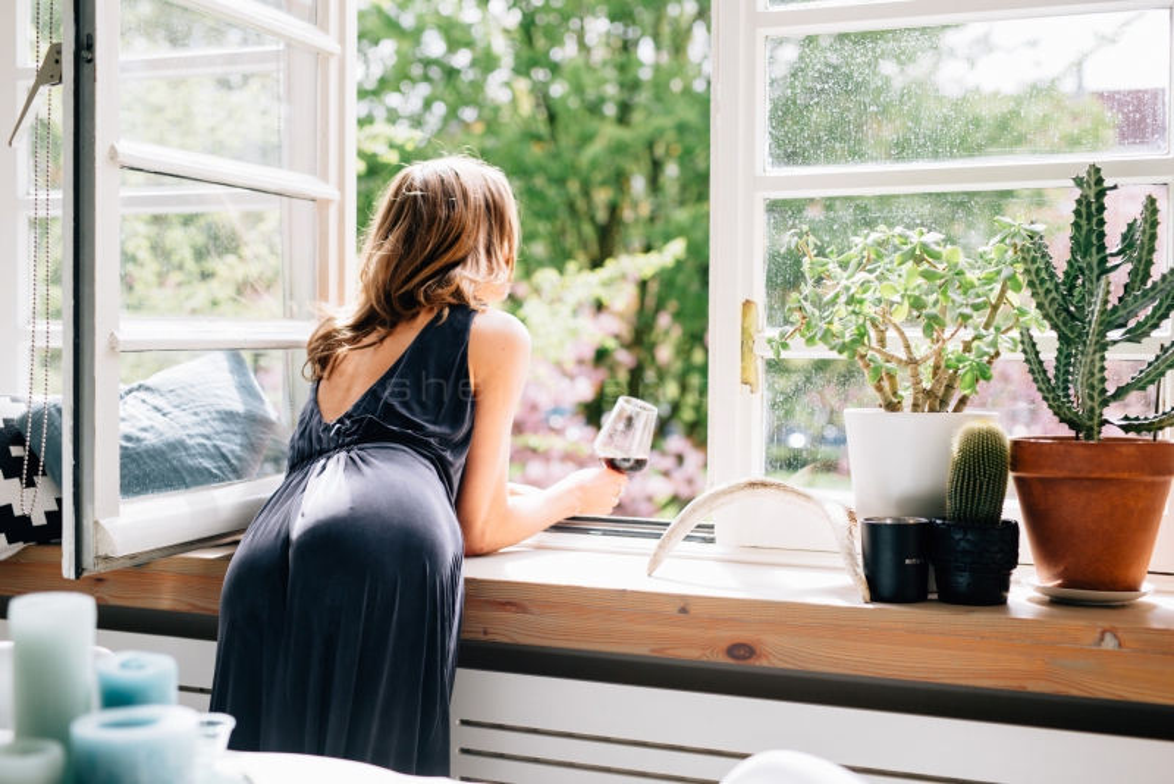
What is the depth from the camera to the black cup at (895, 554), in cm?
149.3
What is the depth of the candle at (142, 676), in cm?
70.8
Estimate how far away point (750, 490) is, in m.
1.654
